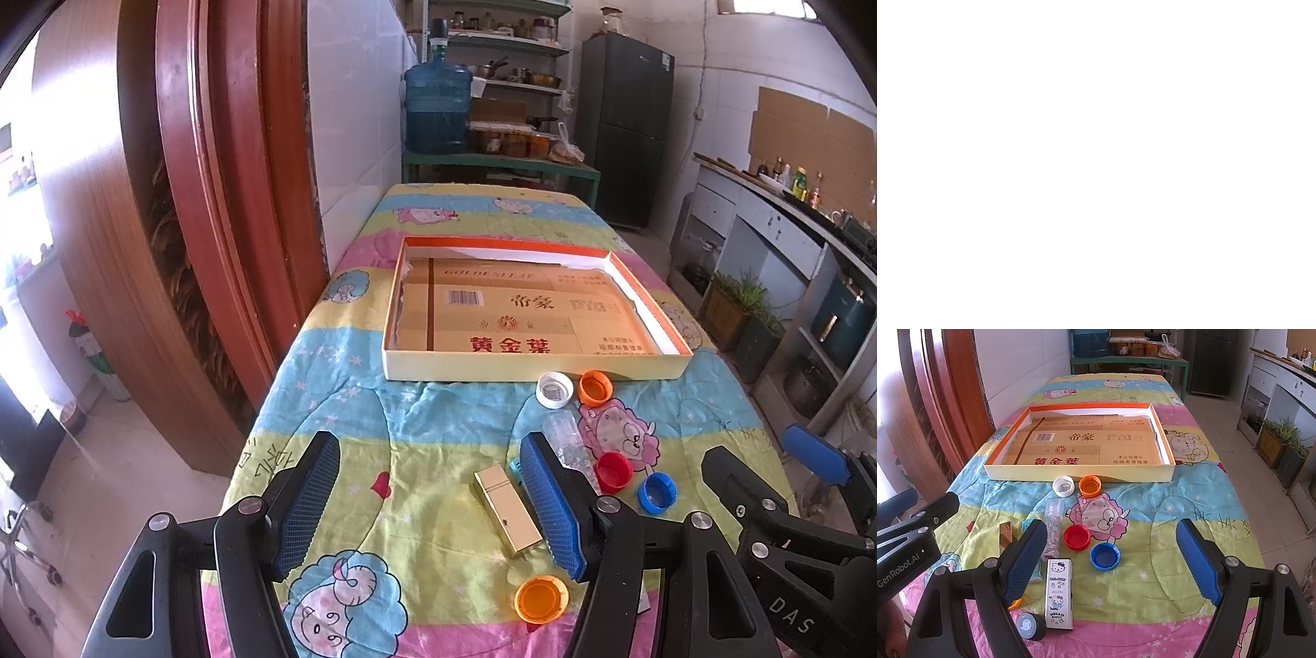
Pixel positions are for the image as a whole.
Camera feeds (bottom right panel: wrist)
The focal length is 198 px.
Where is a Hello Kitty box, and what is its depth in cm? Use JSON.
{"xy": [1059, 593], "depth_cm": 16.0}
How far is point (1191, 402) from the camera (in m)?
1.965
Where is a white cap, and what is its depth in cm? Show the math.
Location: (1063, 486)
Endpoints: (1053, 490), (1074, 483)
Span in the image = √((1074 - 1053)² + (490 - 483)²) = 22 px
Actual span ≈ 3.2 cm
Distance from the camera = focal length · actual span / span in the image = 198 · 3.2 / 22 = 28.8 cm
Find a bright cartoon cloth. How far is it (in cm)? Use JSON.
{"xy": [1179, 501], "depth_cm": 26.4}
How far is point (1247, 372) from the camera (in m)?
1.773
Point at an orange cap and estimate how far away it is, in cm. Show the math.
Location: (1089, 485)
Endpoints: (1079, 486), (1101, 486)
Span in the image = 1101 - 1079 = 22 px
Actual span ≈ 3.2 cm
Distance from the camera = focal length · actual span / span in the image = 198 · 3.2 / 22 = 28.8 cm
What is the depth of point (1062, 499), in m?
0.269
